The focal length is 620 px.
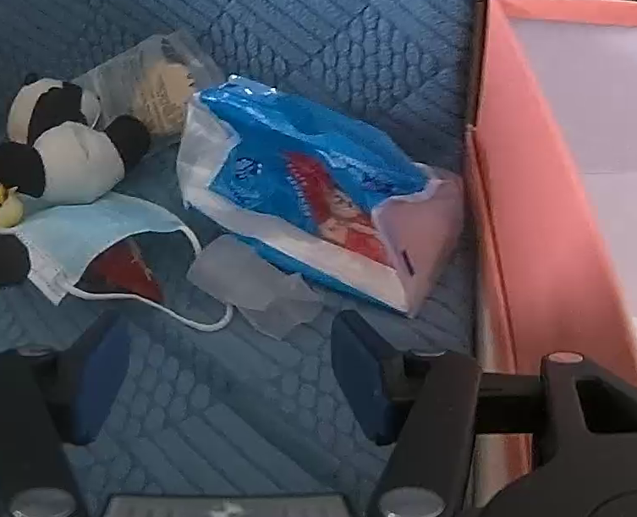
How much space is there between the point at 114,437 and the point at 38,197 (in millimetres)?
150

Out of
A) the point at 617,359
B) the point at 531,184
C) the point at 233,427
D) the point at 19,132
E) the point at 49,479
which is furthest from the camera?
the point at 19,132

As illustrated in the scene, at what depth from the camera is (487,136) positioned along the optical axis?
31.5cm

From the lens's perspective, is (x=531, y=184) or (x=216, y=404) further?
(x=216, y=404)

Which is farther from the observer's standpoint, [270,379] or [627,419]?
[270,379]

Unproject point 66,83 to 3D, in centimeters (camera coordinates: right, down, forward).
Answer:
(-16.2, -11.2, 36.8)

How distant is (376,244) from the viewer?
0.31m

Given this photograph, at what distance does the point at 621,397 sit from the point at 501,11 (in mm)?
240

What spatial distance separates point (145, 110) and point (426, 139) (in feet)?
0.59

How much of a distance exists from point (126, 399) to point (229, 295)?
2.79 inches

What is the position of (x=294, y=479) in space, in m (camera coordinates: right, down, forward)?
(-0.007, 0.090, 0.244)

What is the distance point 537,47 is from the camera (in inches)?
11.81

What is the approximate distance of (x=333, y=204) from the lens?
0.32 m

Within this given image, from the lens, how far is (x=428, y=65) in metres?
0.34

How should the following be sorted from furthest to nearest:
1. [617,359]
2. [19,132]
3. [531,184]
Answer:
[19,132] > [531,184] > [617,359]

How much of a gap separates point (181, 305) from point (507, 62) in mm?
196

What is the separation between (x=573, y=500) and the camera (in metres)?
0.06

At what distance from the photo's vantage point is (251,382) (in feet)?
0.91

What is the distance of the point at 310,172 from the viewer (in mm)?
318

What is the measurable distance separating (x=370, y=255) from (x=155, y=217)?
114 mm

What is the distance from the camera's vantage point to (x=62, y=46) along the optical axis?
38.5 cm

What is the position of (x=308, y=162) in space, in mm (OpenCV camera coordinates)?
(-5, -48, 307)
